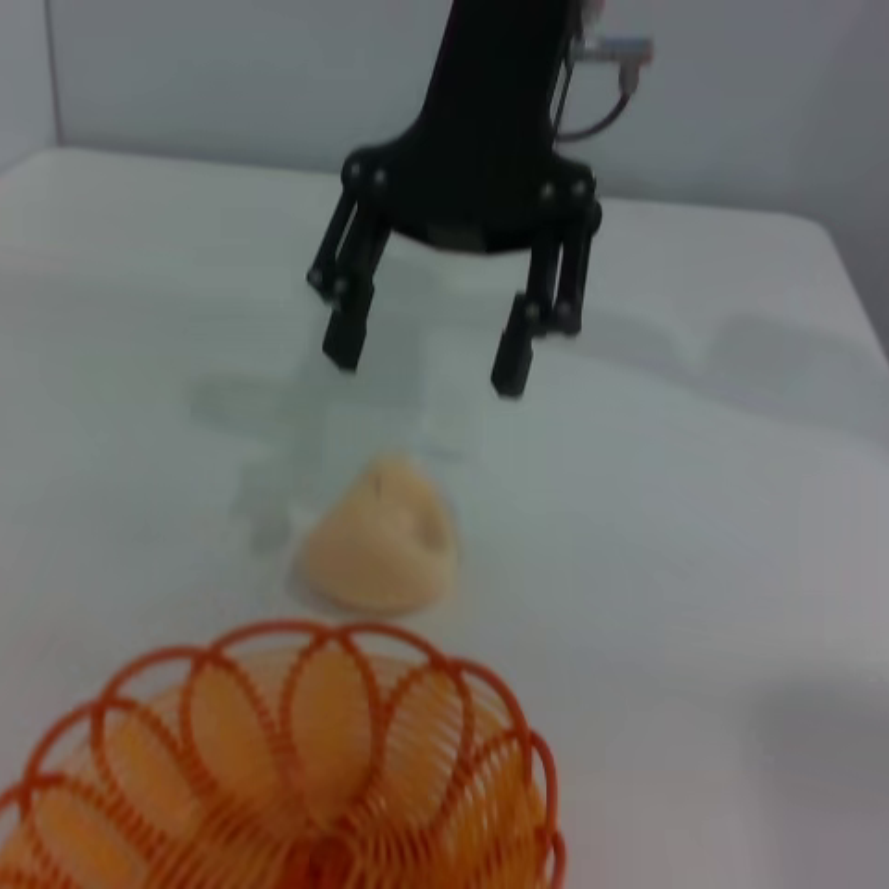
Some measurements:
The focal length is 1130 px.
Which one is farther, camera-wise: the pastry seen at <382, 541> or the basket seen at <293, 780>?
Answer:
Farther: the pastry
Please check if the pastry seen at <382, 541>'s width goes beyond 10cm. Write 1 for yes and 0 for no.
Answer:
0
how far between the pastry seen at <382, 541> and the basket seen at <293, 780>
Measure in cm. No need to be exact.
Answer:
I get 11cm.
